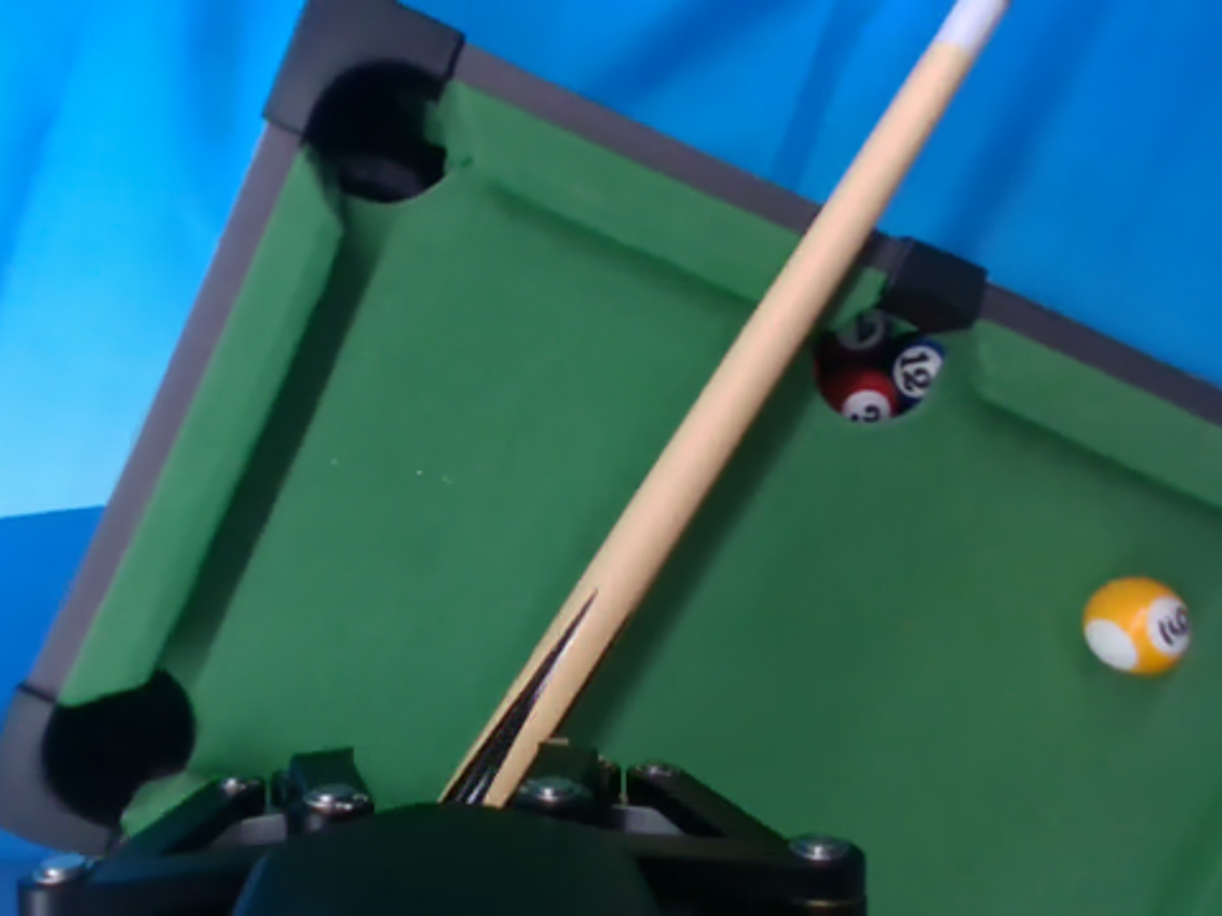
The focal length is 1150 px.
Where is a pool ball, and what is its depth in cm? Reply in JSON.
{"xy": [1136, 624], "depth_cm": 30.4}
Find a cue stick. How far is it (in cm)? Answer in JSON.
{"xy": [737, 405], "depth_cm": 28.7}
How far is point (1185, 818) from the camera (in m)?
0.335
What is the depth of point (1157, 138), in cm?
36.2
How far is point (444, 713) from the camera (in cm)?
32.3
